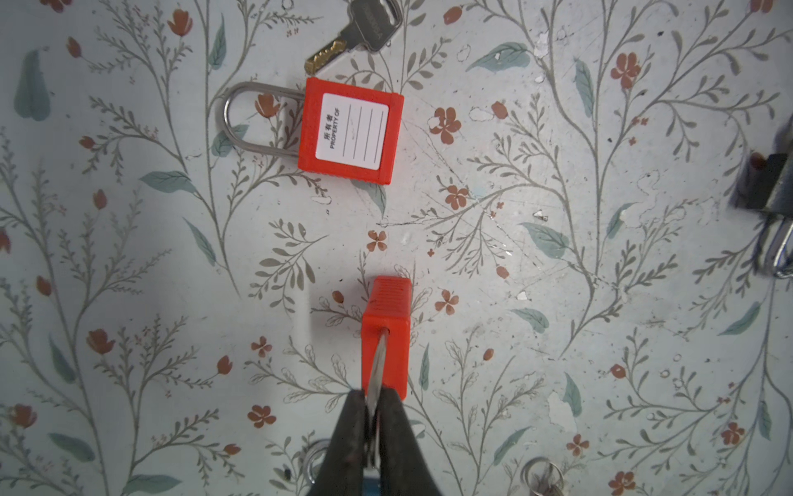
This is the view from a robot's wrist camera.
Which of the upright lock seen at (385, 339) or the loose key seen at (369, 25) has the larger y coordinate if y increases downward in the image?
the upright lock
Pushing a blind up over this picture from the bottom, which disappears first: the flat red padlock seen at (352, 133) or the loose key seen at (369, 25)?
the flat red padlock
